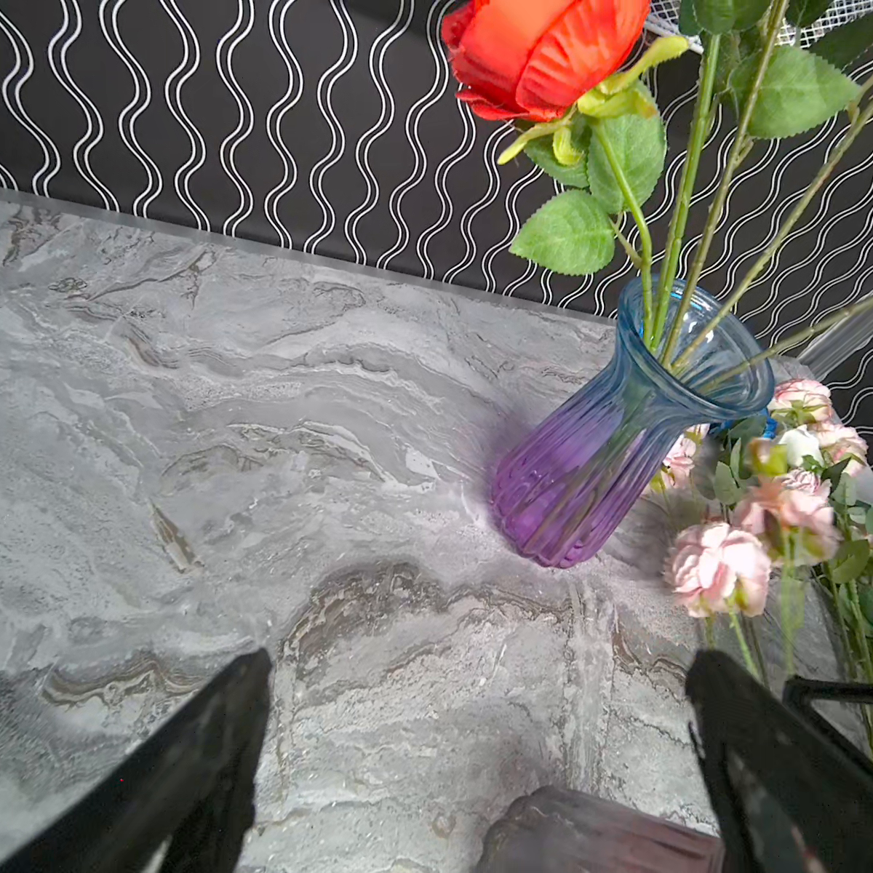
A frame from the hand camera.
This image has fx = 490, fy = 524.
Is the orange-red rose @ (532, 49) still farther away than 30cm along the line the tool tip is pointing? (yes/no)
No.

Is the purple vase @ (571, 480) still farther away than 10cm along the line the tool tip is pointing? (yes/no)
Yes.

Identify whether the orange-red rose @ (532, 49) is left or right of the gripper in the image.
right

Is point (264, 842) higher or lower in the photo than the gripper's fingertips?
Lower.

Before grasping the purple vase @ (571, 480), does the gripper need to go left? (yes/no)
No.

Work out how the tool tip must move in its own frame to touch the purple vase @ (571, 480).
Right: 6.1cm, then down: 11.1cm, then forward: 23.1cm.

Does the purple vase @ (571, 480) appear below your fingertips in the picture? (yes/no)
No.

